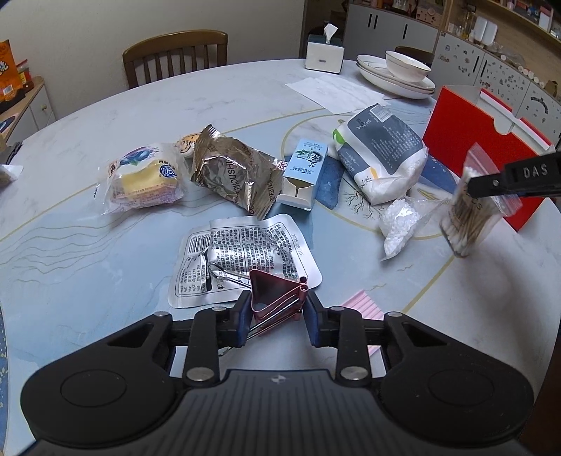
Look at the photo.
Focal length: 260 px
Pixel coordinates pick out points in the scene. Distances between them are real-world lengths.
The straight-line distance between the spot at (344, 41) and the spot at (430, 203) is 108 inches.
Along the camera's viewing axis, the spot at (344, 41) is 83 inches out.
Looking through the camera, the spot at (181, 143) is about 10 inches away.
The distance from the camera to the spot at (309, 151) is 10 inches.
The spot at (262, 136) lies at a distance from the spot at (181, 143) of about 4 inches.
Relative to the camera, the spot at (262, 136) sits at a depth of 13 inches.
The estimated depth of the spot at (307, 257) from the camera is 8 inches.
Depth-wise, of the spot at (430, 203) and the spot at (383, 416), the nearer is the spot at (383, 416).
